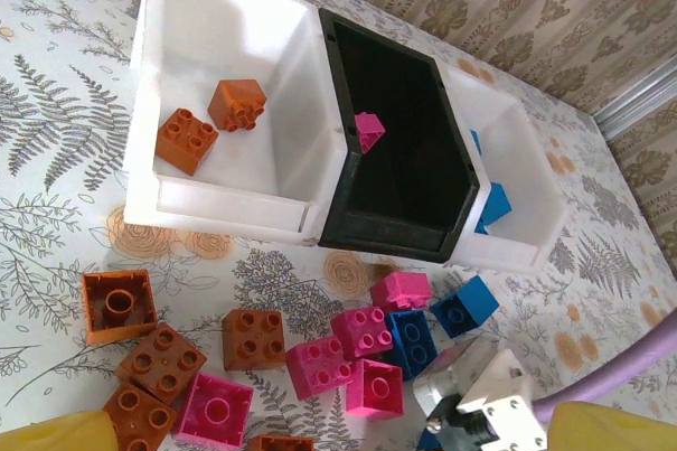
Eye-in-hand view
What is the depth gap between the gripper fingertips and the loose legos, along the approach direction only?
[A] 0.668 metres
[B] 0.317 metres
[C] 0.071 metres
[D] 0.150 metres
D
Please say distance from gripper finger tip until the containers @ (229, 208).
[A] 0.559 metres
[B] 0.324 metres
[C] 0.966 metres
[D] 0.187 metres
D
